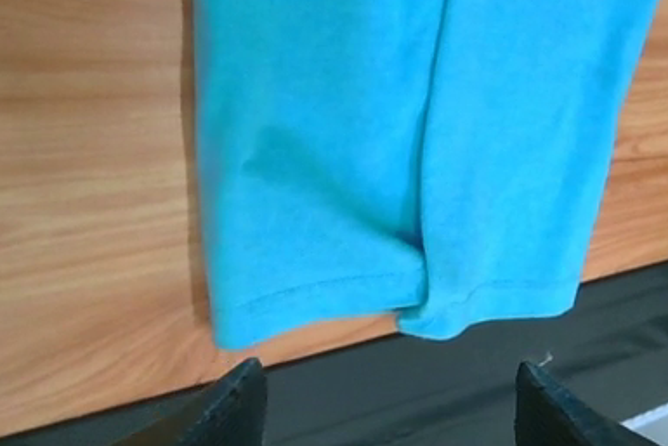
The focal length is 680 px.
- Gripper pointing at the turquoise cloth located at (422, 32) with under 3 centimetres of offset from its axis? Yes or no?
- yes
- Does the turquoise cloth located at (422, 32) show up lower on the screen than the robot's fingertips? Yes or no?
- no
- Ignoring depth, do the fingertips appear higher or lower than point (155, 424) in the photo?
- higher
